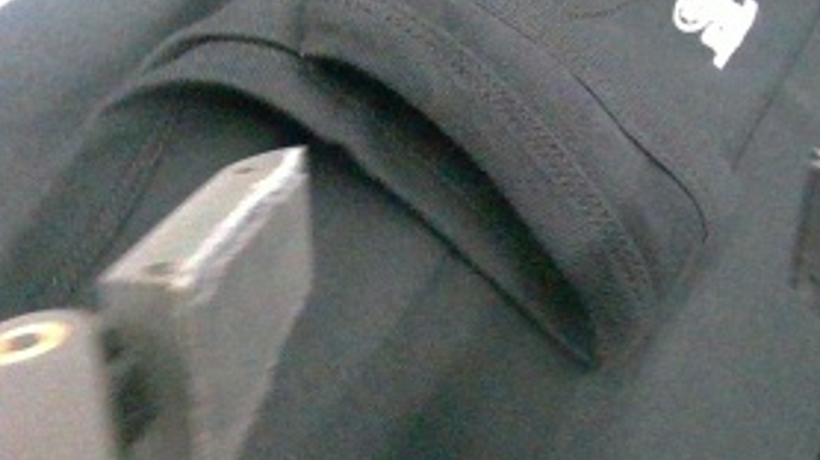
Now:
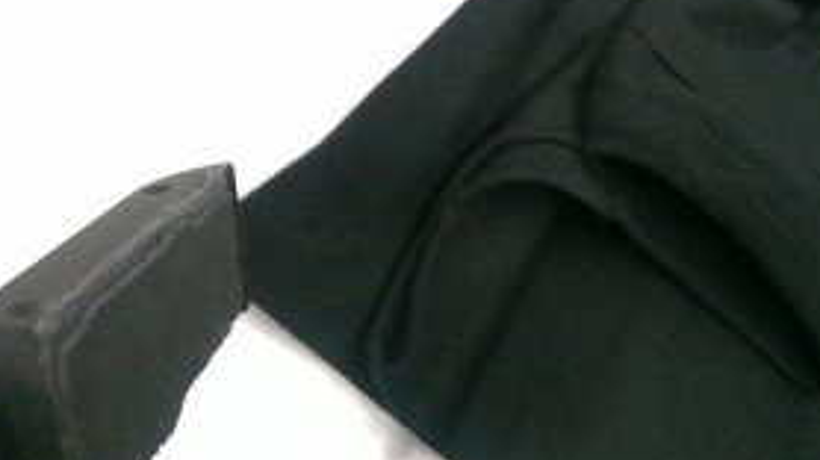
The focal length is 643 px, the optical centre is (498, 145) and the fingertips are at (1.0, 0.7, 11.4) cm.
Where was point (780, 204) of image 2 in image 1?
[527, 120]
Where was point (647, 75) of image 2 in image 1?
out of view
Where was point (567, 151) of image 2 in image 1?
[278, 54]
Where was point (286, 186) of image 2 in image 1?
out of view
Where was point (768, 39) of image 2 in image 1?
out of view
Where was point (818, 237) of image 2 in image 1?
[575, 162]
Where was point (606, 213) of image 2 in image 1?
[325, 134]
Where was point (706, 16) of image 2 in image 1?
out of view
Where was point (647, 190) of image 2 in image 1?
[383, 108]
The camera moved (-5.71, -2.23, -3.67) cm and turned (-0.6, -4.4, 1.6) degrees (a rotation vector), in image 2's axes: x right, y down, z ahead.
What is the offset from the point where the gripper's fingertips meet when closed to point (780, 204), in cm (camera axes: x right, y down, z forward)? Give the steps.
In image 1: (527, 120)
Lens distortion: small
Without the rotation = (527, 120) rotated by (0.6, 4.4, -1.6) degrees = (576, 112)
Parallax in x = 576 - 780 = -204 px
Pixels from centre = 576 - 498 = 78 px
Depth = (focal length · move right - pixels from centre · move ahead) / parallax = (643 · (-5.71) - 78 · (-3.67)) / (-204) = (-3671.53 - (-286.26)) / (-204) = -3385.27 / (-204) = 16.6 cm
Right of the camera = (x - centre x) · depth / focal length = (780 - 498) · 16.6 / 643 = 7.3 cm
Down from the camera = (y - centre y) · depth / focal length = (204 - 145) · 16.6 / 643 = 1.5 cm
From the fingertips = (right, down, depth) - fingertips = (7.3, 1.5, 16.6) - (1.0, 0.7, 11.4) = (6.3, 0.8, 5.2) cm
Would the fingertips close on that exact spot? no
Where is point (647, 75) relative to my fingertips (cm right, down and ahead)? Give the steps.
In image 1: out of view, so can't triangulate
Estimated depth ≈ 17.6 cm
Right of the camera = (x - centre x) · depth / focal length = (647 - 498) · 17.6 / 643 = 4.1 cm
Down from the camera = (y - centre y) · depth / focal length = (75 - 145) · 17.6 / 643 = -1.9 cm
From the fingertips = (right, down, depth) - fingertips = (4.1, -1.9, 17.6) - (1.0, 0.7, 11.4) = (3.1, -2.6, 6.2) cm
Would the fingertips close on that exact spot? no
